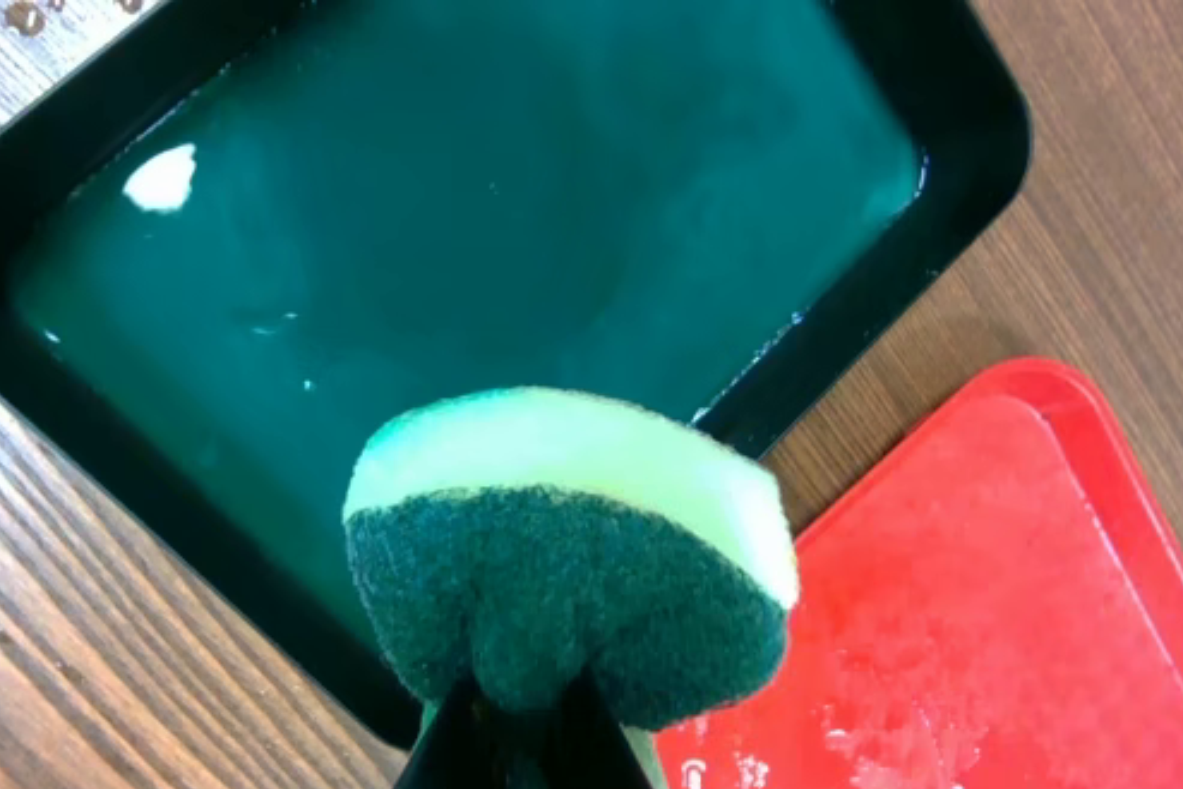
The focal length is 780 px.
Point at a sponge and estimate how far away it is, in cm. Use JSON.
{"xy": [567, 535], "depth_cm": 7.7}
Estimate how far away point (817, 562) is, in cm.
28.1
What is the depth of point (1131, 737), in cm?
33.3
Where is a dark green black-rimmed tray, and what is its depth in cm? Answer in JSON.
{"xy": [920, 44], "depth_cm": 24.5}
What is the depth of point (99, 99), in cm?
18.3
